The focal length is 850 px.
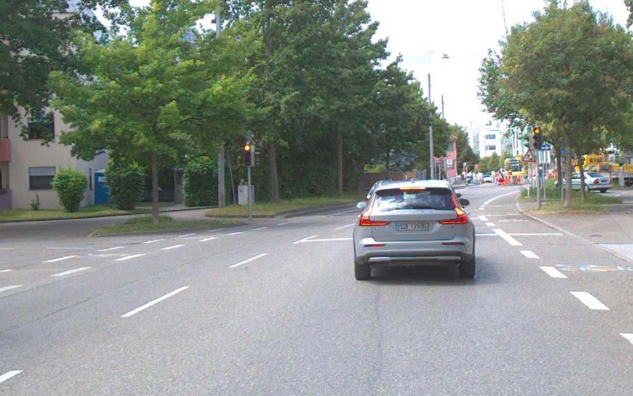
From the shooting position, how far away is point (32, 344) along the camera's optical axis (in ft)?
29.2

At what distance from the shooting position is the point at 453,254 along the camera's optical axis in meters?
12.1

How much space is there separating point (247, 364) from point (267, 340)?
3.26 ft

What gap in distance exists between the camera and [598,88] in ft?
99.6

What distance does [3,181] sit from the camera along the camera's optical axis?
49276mm

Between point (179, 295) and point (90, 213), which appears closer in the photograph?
point (179, 295)

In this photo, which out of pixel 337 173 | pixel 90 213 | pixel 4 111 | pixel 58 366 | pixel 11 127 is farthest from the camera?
pixel 337 173

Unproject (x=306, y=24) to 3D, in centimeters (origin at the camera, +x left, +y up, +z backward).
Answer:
(49, 815, -4162)

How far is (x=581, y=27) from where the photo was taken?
28.9 meters

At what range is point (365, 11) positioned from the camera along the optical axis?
54817mm

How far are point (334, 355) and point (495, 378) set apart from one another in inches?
61.9

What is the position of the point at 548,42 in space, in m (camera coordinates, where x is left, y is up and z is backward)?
(-8.16, 5.20, -29.23)

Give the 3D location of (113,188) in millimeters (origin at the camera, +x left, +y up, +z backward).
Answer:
(11198, 544, -47668)

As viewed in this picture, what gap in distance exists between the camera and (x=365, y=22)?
5637cm

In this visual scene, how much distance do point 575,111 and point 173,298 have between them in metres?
22.3

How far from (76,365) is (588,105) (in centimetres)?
2511

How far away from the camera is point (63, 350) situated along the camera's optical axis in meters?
8.39

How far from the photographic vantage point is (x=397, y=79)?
2243 inches

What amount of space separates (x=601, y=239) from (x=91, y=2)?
23405 mm

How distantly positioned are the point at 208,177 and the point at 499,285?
40.6 meters

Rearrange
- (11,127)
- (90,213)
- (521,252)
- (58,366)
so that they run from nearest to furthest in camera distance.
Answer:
(58,366), (521,252), (90,213), (11,127)

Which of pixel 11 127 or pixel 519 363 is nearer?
pixel 519 363

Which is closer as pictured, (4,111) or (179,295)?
(179,295)
